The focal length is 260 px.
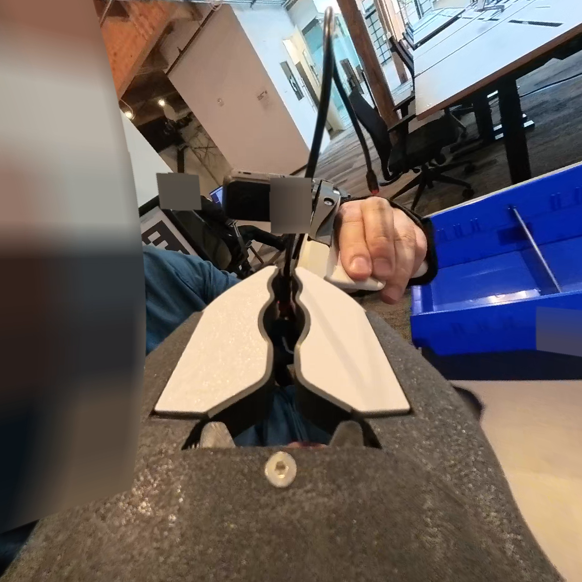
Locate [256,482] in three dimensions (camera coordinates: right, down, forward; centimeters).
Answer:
(-0.7, 3.5, 4.9)

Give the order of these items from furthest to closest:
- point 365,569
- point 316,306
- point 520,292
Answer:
point 520,292
point 316,306
point 365,569

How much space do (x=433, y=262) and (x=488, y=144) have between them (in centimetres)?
284.7

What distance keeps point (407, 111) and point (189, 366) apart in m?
2.633

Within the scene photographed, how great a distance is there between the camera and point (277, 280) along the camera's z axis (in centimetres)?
11.9

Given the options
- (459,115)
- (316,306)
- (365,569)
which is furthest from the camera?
(459,115)

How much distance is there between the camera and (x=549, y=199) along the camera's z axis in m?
0.359

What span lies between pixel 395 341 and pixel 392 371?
0.041ft

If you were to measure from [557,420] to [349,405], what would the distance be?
326 millimetres

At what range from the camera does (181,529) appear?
0.141 feet

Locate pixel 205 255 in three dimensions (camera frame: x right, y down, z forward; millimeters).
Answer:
(-334, -135, 997)

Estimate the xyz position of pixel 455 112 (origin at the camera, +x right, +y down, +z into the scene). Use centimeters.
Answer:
(187.1, -203.5, 295.4)

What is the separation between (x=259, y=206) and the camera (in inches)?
9.67

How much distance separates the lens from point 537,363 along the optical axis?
0.983 feet

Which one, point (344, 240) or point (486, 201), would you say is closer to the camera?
point (344, 240)

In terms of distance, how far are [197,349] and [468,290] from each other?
1.493 ft

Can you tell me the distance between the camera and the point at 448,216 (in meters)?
0.417

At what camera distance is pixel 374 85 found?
316.6 cm

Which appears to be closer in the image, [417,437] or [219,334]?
[417,437]

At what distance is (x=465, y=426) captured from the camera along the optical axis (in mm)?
62

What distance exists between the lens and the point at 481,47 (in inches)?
64.19

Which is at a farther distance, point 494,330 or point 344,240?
point 494,330

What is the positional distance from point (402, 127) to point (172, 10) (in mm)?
3872
